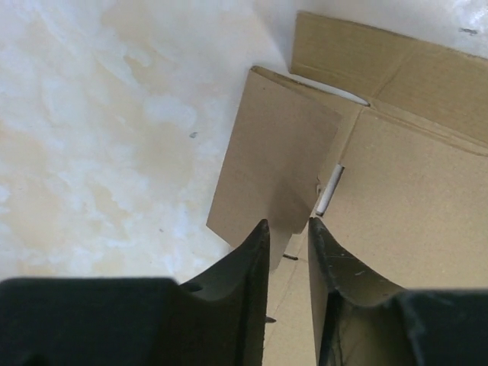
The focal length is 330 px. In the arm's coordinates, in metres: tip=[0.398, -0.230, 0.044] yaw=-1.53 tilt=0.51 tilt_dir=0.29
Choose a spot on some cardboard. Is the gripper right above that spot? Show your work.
Cardboard: pixel (467, 207)
Where the gripper would land: (295, 207)
Error right in the image ≈ 0.084 m
Error up in the image ≈ 0.004 m
Image right, in the arm's axes = (cos(yaw), sin(yaw)) = (cos(-1.53), sin(-1.53)) = (0.041, -0.999)
Image up, in the arm's axes = (-sin(yaw), cos(yaw)) = (0.999, 0.041)
Move = error right × image right + error up × image up = 0.084 × (0.041, -0.999) + 0.004 × (0.999, 0.041) = (0.007, -0.084) m
Target = tip + move = (0.398, -0.230) + (0.007, -0.084) = (0.405, -0.314) m
Length of the move = √(0.007² + (-0.084)²) = 0.084 m
Lined up (within 0.02 m)? 0.084 ≥ 0.02, so no
